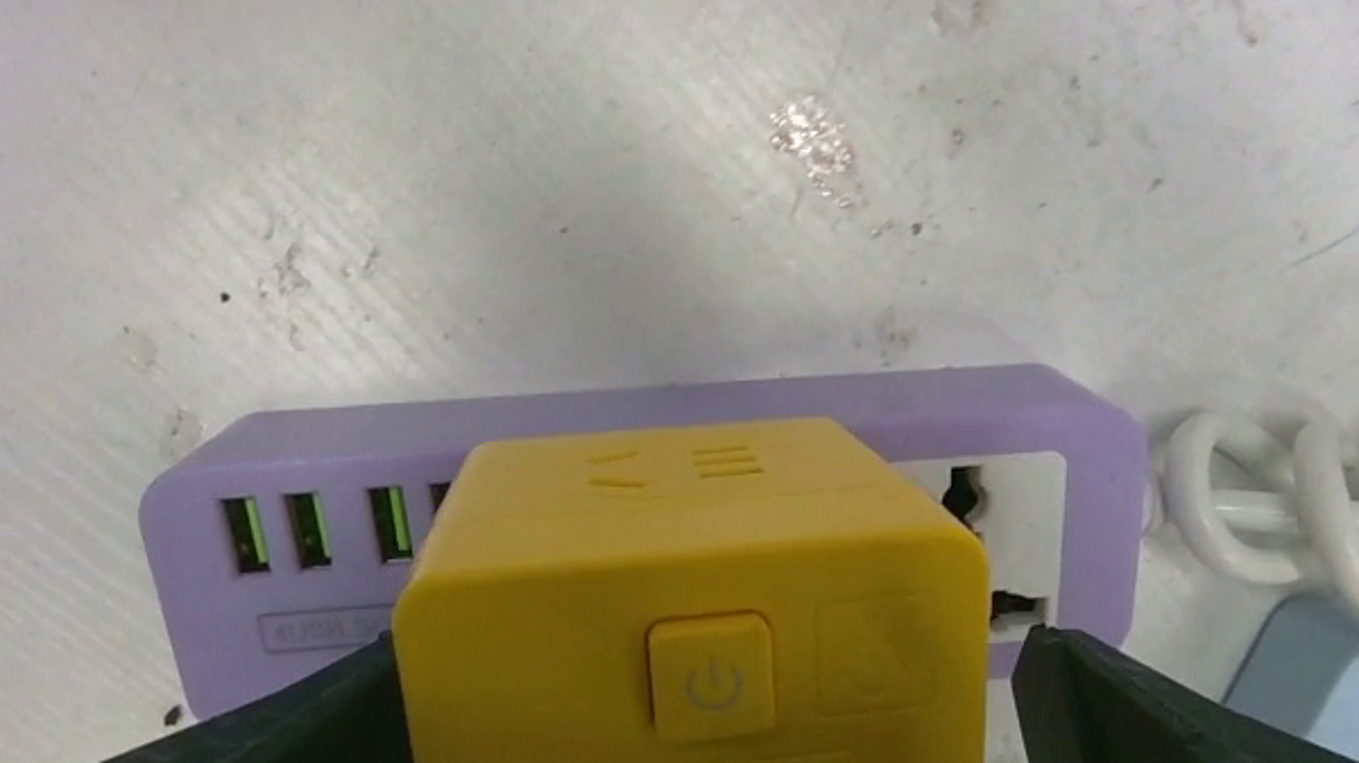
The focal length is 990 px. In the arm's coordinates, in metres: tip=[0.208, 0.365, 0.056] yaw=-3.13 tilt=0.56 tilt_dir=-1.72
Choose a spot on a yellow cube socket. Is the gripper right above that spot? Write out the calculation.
Yellow cube socket: at (689, 623)
Where the gripper would land: (745, 641)
Gap right in the picture ≈ -0.010 m
Gap up in the picture ≈ 0.024 m
Picture right, in the arm's axes = (cos(yaw), sin(yaw)) = (cos(-3.13), sin(-3.13)) = (-1.000, -0.012)
Picture up, in the arm's axes = (-sin(yaw), cos(yaw)) = (0.012, -1.000)
Move = gap right × picture right + gap up × picture up = -0.010 × (-1.000, -0.012) + 0.024 × (0.012, -1.000) = (0.010, -0.024) m
Goal = tip + move = (0.208, 0.365) + (0.010, -0.024) = (0.218, 0.341) m
Distance to move = √(0.010² + (-0.024)²) = 0.026 m
Lined up (within 0.02 m)? 0.026 ≥ 0.02, so no
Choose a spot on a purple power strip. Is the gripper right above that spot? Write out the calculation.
Purple power strip: at (268, 623)
Where the gripper would land: (745, 641)
Gap right in the picture ≈ -0.073 m
Gap up in the picture ≈ 0.001 m
Picture right, in the arm's axes = (cos(yaw), sin(yaw)) = (cos(-3.13), sin(-3.13)) = (-1.000, -0.012)
Picture up, in the arm's axes = (-sin(yaw), cos(yaw)) = (0.012, -1.000)
Move = gap right × picture right + gap up × picture up = -0.073 × (-1.000, -0.012) + 0.001 × (0.012, -1.000) = (0.073, 0.000) m
Goal = tip + move = (0.208, 0.365) + (0.073, 0.000) = (0.281, 0.365) m
Distance to move = √(0.073² + 0.000²) = 0.073 m
Lined up (within 0.02 m)? 0.073 ≥ 0.02, so no
